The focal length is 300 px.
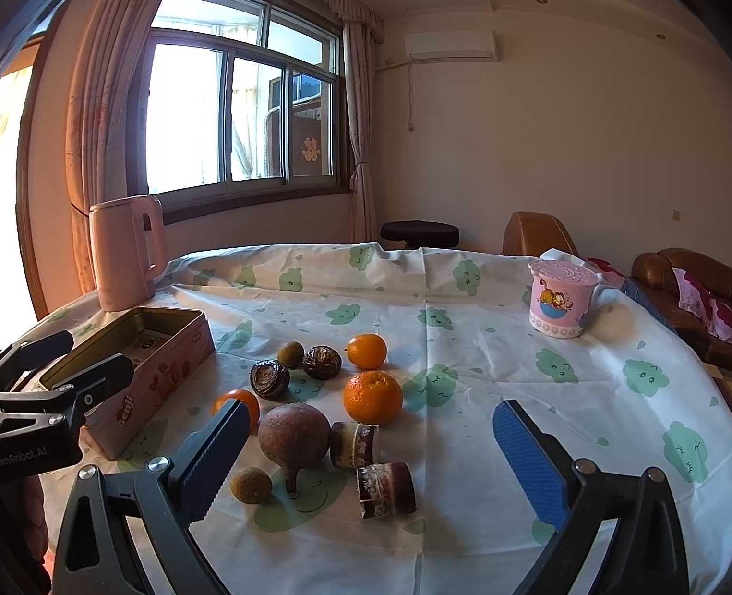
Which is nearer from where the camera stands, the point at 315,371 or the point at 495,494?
the point at 495,494

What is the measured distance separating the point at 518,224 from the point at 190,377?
1.493 m

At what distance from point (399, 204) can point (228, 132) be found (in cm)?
163.8

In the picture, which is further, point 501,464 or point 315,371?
point 315,371

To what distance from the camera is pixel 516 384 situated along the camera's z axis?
249mm

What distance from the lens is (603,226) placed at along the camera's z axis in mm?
1792

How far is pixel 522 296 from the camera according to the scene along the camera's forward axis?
1.379ft

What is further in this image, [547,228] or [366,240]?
[366,240]

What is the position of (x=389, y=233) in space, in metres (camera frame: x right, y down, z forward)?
(0.173, -0.478, 2.153)

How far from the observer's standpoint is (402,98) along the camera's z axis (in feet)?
7.232

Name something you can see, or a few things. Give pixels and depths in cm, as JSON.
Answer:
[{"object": "fruits", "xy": [370, 399], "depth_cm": 20.3}, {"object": "tablecloth", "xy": [510, 370], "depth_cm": 27.2}]

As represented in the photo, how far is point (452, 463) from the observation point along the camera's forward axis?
6.85 inches

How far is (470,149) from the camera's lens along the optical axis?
84.00 inches

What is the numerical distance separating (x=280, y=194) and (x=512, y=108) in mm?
1950

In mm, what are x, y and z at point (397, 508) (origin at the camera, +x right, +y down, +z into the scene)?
(17, 112, 128)

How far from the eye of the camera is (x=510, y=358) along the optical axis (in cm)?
29.3

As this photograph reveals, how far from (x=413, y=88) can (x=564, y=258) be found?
246.2 cm

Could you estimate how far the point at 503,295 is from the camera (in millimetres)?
424
